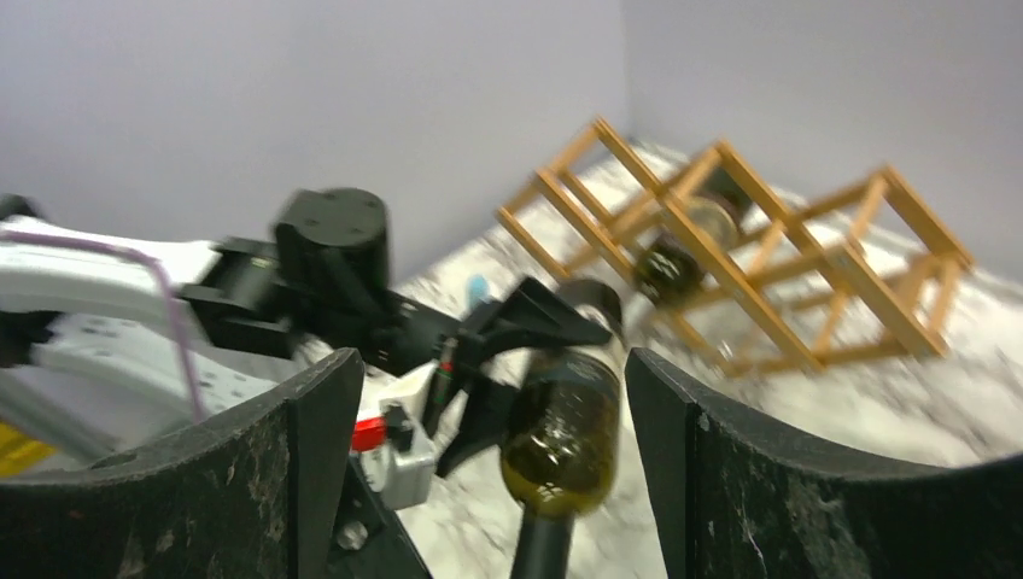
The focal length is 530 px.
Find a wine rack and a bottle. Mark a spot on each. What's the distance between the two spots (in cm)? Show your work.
Wine rack: pixel (861, 282), depth ≈ 41.2 cm
Bottle: pixel (559, 449), depth ≈ 30.1 cm
Offset across the image ≈ 26.9 cm
Depth offset = 41.2 − 30.1 = 11.1 cm
Distance = √(offset across the image² + depth offset²) = √(26.9² + 11.1²) = 29.1 cm
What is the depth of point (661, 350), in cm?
66.3
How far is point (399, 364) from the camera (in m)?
0.36
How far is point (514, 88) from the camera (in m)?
0.86
